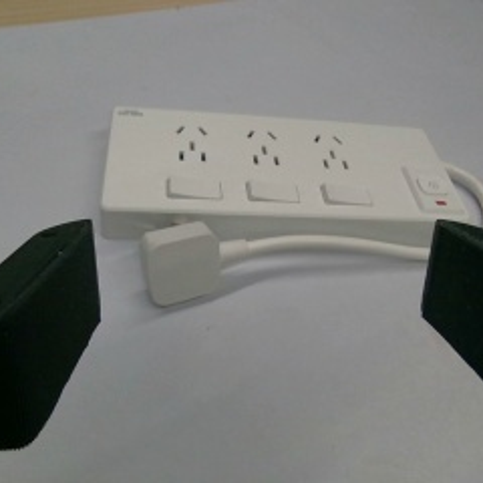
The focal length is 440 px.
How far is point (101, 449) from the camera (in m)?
0.17
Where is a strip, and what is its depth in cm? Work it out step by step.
Position in the image: (280, 176)
Endpoints: (106, 172), (452, 183)
Size in pixels = sqrt((452 - 106)^2 + (183 - 172)^2) = 346 px
Real size: about 20.4 cm
Depth = focal length * real size / size in pixels = 440 * 20.4 / 346 = 25.9 cm
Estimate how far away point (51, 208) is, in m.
0.25
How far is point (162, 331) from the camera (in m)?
0.21
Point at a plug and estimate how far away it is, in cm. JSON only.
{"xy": [180, 264], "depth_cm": 20.4}
